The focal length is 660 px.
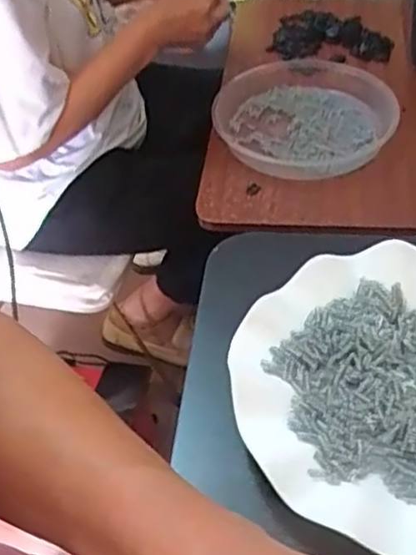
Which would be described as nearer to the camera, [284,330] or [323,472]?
[323,472]

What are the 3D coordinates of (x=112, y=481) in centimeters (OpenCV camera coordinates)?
(-3.8, 8.1, 26.4)

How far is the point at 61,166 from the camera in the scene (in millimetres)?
967

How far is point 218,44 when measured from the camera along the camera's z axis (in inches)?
49.49

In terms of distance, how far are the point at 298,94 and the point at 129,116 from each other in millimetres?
280

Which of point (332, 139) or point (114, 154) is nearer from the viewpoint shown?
point (332, 139)

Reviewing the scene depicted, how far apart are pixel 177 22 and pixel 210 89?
160 mm

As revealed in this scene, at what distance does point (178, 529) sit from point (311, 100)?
0.788 meters

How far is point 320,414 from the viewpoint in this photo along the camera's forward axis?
0.327 m

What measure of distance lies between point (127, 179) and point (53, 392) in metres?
0.721

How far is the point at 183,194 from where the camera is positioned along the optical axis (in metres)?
0.980

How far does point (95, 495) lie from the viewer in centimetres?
26.2

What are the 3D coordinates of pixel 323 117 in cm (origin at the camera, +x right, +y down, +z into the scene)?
(15.8, -21.8, 90.5)

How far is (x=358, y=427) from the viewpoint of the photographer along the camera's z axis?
1.052 feet

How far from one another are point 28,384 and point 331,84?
765 millimetres

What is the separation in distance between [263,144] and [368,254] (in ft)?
1.707

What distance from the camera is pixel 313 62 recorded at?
99.0cm

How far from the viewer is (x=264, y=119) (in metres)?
0.921

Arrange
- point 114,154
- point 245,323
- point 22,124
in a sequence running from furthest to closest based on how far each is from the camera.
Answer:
point 114,154 → point 22,124 → point 245,323

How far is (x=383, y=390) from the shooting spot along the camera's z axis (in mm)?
324

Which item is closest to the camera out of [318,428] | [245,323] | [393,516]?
[393,516]

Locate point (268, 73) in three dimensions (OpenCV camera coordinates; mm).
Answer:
(92, -308, 1015)

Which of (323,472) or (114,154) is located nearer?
(323,472)
